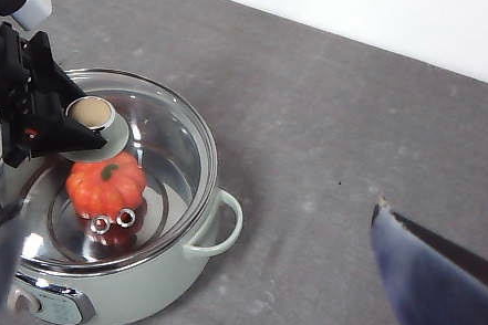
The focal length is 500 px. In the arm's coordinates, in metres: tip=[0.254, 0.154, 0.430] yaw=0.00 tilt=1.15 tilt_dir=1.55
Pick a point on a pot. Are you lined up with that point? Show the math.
Pot: pixel (85, 278)
Going straight down, the gripper lands: below the picture
Offset right in the picture ≈ -0.078 m
Offset up in the picture ≈ 0.124 m
Picture right, in the arm's axes = (cos(yaw), sin(yaw)) = (cos(0.00), sin(0.00)) = (1.000, 0.000)
Picture up, in the arm's axes = (-sin(yaw), cos(yaw)) = (0.000, 1.000)
Move = offset right · picture right + offset up · picture up = -0.078 · (1.000, 0.000) + 0.124 · (0.000, 1.000) = (-0.078, 0.124) m
Target = tip + move = (0.254, 0.154) + (-0.078, 0.124) = (0.176, 0.278) m
Distance to move = √((-0.078)² + 0.124²) = 0.146 m
Lined up (within 0.02 m)? 0.146 ≥ 0.02, so no
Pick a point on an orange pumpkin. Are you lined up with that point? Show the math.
Orange pumpkin: pixel (103, 188)
Going straight down, the gripper lands: below the picture
Offset right in the picture ≈ -0.080 m
Offset up in the picture ≈ 0.234 m
Picture right, in the arm's axes = (cos(yaw), sin(yaw)) = (cos(0.00), sin(0.00)) = (1.000, 0.000)
Picture up, in the arm's axes = (-sin(yaw), cos(yaw)) = (0.000, 1.000)
Move = offset right · picture right + offset up · picture up = -0.080 · (1.000, 0.000) + 0.234 · (0.000, 1.000) = (-0.080, 0.234) m
Target = tip + move = (0.254, 0.154) + (-0.080, 0.234) = (0.174, 0.388) m
Distance to move = √((-0.080)² + 0.234²) = 0.247 m
Lined up (within 0.02 m)? 0.247 ≥ 0.02, so no
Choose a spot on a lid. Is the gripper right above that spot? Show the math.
Lid: pixel (169, 142)
Going straight down, the gripper lands: below the picture
Offset right in the picture ≈ -0.016 m
Offset up in the picture ≈ 0.310 m
Picture right, in the arm's axes = (cos(yaw), sin(yaw)) = (cos(0.00), sin(0.00)) = (1.000, 0.000)
Picture up, in the arm's axes = (-sin(yaw), cos(yaw)) = (0.000, 1.000)
Move = offset right · picture right + offset up · picture up = -0.016 · (1.000, 0.000) + 0.310 · (0.000, 1.000) = (-0.016, 0.310) m
Target = tip + move = (0.254, 0.154) + (-0.016, 0.310) = (0.238, 0.464) m
Distance to move = √((-0.016)² + 0.310²) = 0.310 m
Lined up (within 0.02 m)? 0.310 ≥ 0.02, so no
